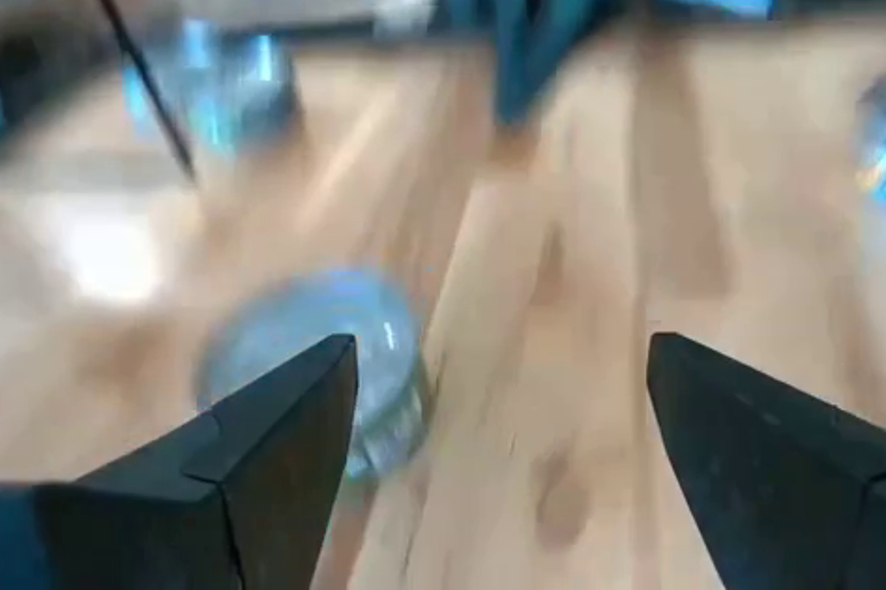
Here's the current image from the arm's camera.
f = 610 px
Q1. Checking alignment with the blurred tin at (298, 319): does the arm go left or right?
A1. left

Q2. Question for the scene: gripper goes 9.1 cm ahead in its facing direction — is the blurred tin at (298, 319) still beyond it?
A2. yes

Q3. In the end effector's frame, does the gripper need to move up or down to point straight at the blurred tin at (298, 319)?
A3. down

